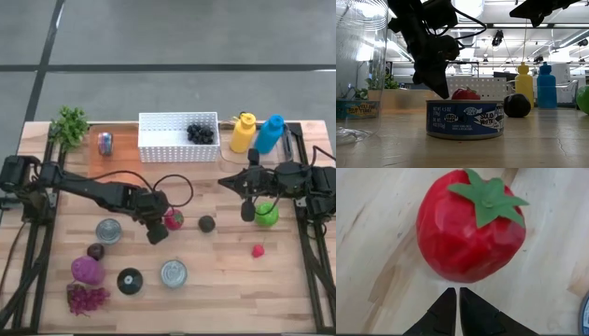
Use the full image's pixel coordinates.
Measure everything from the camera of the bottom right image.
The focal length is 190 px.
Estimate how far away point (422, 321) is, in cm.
6.6
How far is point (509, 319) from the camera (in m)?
0.068
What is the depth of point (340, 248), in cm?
13.3
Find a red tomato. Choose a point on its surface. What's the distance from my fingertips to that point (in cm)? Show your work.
Where the fingertips would meet: at (458, 294), depth ≈ 11.0 cm
Red tomato: at (468, 227), depth ≈ 8.8 cm
Ahead = object depth - fingertip depth = 8.8 - 11.0 = -2.2 cm
Right of the fingertips ≈ 0.3 cm
Down from the fingertips ≈ -3.5 cm
Distance = sqrt(ahead^2 + right^2 + down^2) = sqrt((-2.2)^2 + 0.3^2 + (-3.5)^2) = 4.1 cm
